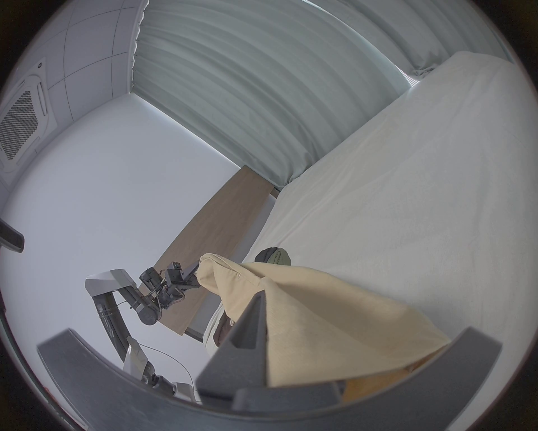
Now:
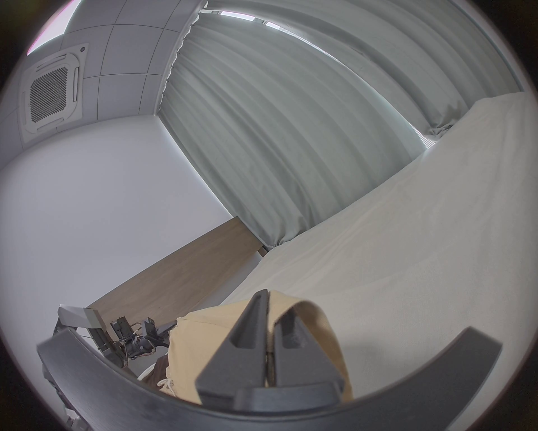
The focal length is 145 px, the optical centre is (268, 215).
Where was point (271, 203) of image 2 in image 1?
[277, 145]
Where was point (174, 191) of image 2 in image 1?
[179, 157]
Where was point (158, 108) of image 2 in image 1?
[131, 84]
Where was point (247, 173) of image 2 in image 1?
[248, 122]
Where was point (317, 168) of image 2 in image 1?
[316, 107]
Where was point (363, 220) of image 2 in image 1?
[364, 144]
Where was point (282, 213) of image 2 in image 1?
[288, 153]
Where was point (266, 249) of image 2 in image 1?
[278, 189]
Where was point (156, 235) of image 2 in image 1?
[178, 200]
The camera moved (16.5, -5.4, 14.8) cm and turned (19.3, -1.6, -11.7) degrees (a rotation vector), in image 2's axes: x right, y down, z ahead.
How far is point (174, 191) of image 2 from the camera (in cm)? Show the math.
Same point in image 1: (179, 157)
Lens distortion: too large to triangulate
Depth by eye ~ 123.9 cm
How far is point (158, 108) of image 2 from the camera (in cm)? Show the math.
Same point in image 1: (131, 84)
Lens distortion: too large to triangulate
Depth by eye ~ 148.9 cm
